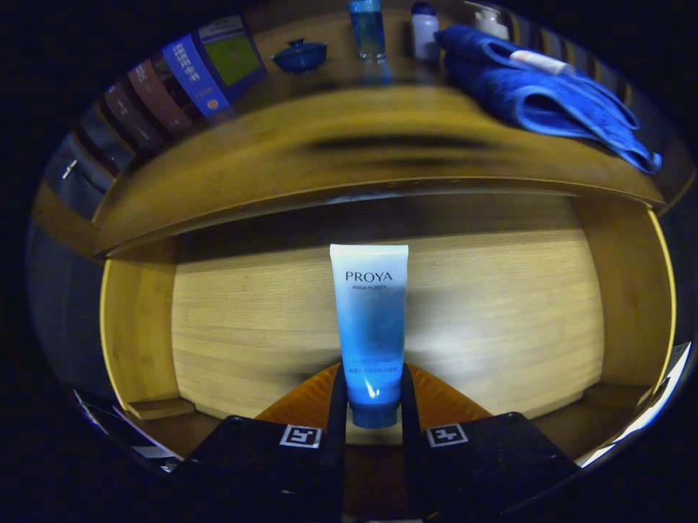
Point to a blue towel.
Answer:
[544,94]

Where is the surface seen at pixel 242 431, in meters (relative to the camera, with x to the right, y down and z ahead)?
(-0.043, 0.071, 0.059)

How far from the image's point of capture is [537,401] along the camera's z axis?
0.121 meters

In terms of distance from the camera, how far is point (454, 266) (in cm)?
16.1

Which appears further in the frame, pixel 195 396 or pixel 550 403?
pixel 195 396

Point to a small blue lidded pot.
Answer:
[300,56]

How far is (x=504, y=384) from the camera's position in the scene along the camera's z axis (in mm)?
134

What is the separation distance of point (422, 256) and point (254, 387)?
0.638 ft

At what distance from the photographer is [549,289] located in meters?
0.141

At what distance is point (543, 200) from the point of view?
0.152 m

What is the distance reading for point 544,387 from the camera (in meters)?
0.123

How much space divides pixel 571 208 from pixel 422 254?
0.534 feet

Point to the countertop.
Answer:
(340,145)

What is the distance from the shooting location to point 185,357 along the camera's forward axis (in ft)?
0.647

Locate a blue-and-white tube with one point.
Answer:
[371,320]

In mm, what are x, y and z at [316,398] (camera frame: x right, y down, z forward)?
(-18, 75, 97)

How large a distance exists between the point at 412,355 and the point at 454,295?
5.9cm

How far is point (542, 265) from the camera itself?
0.145 metres

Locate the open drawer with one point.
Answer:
[253,320]

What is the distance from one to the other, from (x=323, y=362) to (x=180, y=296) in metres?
0.176
